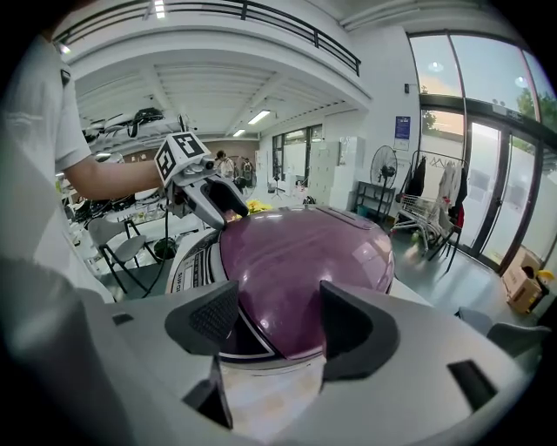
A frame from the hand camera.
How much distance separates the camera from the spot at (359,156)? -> Approx. 8.2 ft
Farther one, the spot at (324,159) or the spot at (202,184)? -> The spot at (324,159)
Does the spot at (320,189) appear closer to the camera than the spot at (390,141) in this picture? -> No
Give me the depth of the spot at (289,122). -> Approx. 14.1 ft
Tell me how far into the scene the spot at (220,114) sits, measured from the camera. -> Approx. 10.6 ft
